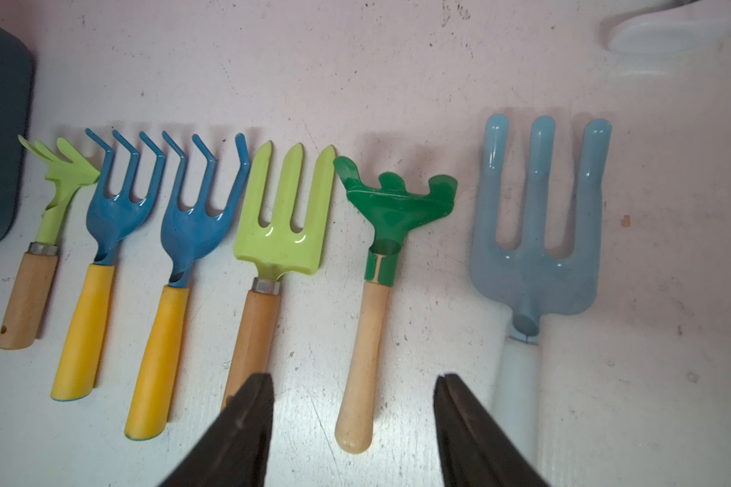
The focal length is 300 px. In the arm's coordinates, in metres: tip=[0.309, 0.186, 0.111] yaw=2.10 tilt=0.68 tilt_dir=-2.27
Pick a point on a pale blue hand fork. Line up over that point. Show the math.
Pale blue hand fork: at (541, 284)
Where the gripper would land: (405, 335)
Error right in the picture ≈ 0.077 m
Error up in the picture ≈ 0.031 m
Picture right, in the arm's axes = (cos(yaw), sin(yaw)) = (cos(2.10), sin(2.10)) = (-0.505, 0.863)
Picture up, in the arm's axes = (-sin(yaw), cos(yaw)) = (-0.863, -0.505)
Move = error right × picture right + error up × picture up = 0.077 × (-0.505, 0.863) + 0.031 × (-0.863, -0.505) = (-0.066, 0.051) m
Goal = tip + move = (0.309, 0.186) + (-0.066, 0.051) = (0.243, 0.237) m
Length of the move = √((-0.066)² + 0.051²) = 0.083 m
Lined up to begin with (within 0.02 m)? 0.083 ≥ 0.02, so no
